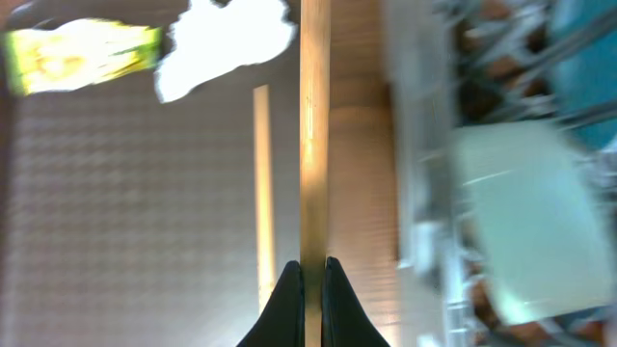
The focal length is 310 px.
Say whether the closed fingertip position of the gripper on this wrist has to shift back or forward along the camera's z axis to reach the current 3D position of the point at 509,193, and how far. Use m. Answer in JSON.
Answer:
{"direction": "forward", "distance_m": 0.054}

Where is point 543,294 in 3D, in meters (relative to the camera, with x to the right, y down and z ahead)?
(0.112, 0.058, 0.146)

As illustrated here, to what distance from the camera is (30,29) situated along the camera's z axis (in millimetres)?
293

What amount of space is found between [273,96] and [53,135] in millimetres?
210

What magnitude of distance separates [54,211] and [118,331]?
12.3 centimetres

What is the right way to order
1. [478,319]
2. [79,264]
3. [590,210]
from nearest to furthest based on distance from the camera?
[590,210], [478,319], [79,264]

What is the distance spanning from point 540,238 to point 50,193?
1.218ft

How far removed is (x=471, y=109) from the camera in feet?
0.853

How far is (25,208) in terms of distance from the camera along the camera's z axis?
285 mm

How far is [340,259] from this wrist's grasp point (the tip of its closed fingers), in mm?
177

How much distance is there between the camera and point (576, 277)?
144mm

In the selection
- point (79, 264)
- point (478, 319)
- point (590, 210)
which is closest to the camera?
point (590, 210)

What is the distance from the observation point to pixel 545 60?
256 mm

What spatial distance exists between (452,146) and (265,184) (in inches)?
6.15

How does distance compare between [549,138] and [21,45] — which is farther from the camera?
[21,45]

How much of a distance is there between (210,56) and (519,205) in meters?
0.245

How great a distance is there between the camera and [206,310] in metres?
0.266

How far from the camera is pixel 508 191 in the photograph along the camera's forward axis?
0.149 m

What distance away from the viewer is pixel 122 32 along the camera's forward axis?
0.279 metres

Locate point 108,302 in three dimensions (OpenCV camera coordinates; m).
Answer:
(-0.173, 0.114, 0.272)

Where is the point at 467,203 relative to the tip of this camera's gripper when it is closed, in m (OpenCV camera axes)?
(0.080, -0.019, 0.058)

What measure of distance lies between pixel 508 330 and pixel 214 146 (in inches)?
11.07

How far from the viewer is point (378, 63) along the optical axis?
279mm

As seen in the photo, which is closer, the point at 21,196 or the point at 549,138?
the point at 549,138

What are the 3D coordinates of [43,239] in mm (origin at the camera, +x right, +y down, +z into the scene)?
(-238, 61, 281)

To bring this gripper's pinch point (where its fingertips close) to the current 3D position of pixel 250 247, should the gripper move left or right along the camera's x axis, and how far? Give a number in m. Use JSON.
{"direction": "left", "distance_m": 0.047}
